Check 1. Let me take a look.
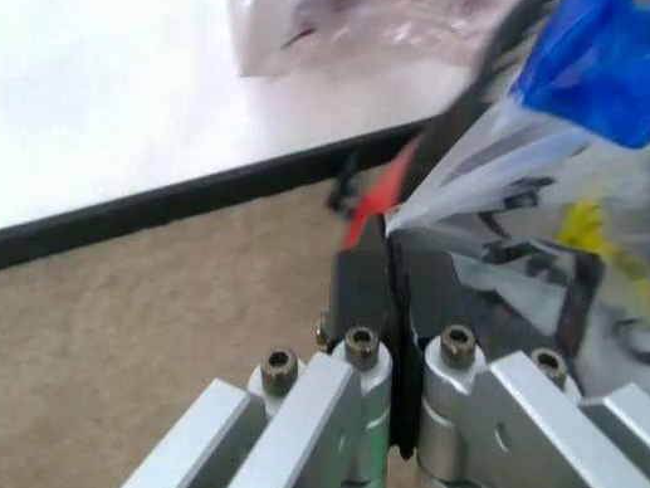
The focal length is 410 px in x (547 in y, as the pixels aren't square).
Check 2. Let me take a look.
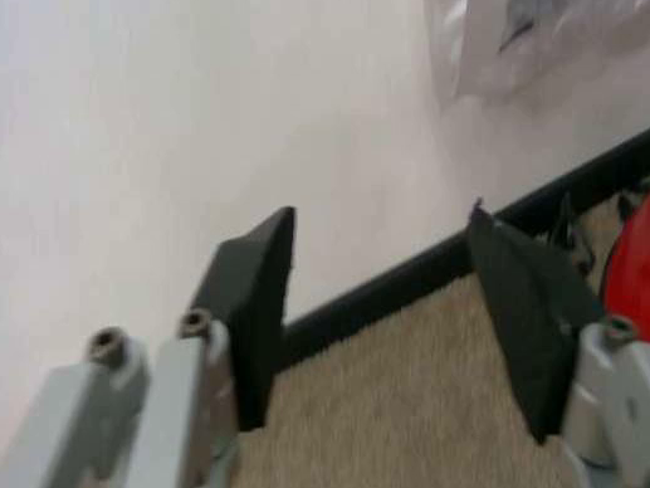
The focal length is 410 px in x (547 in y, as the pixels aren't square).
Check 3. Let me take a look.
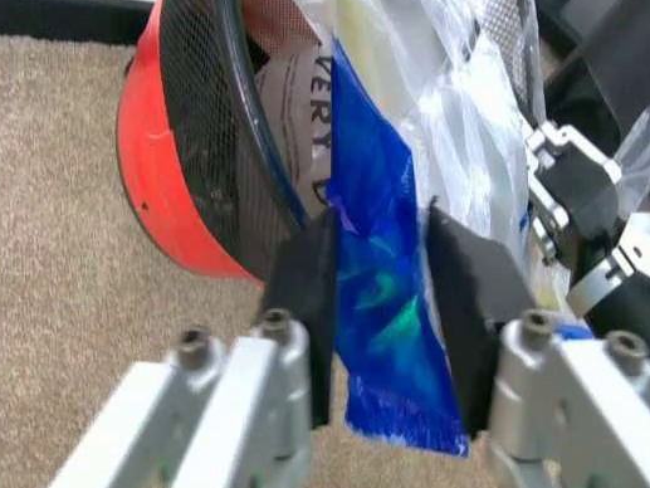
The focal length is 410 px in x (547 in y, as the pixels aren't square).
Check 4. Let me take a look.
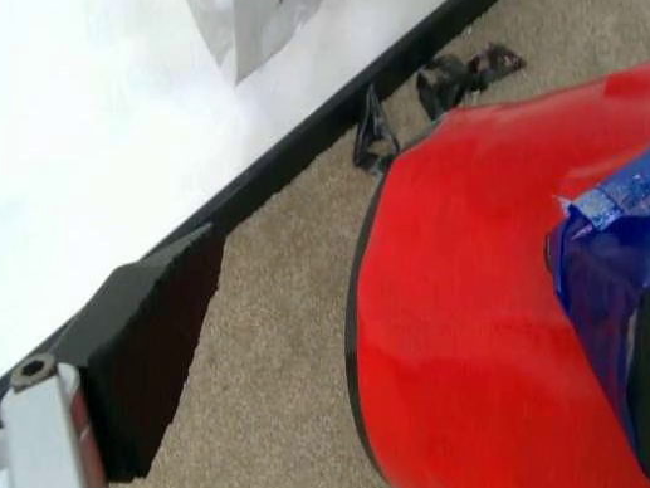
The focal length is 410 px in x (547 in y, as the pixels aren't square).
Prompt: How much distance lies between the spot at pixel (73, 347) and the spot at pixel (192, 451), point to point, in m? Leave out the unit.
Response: 0.369

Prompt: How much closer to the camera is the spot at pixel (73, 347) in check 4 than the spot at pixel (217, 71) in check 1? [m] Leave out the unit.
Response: 0.372

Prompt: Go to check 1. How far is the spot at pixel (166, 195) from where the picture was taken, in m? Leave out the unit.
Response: 0.543

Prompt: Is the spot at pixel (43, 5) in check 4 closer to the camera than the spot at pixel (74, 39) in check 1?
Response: Yes

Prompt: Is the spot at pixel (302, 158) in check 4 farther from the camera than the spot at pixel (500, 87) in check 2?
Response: Yes

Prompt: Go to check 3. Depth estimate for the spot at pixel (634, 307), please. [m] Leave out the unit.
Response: 0.198

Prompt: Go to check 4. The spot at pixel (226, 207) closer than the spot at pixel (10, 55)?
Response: No

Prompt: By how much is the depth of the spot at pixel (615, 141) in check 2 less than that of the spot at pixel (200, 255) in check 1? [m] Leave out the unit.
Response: 0.135

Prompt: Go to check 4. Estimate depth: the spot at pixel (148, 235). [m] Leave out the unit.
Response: 0.399

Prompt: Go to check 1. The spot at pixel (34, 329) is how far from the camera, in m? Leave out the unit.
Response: 0.519

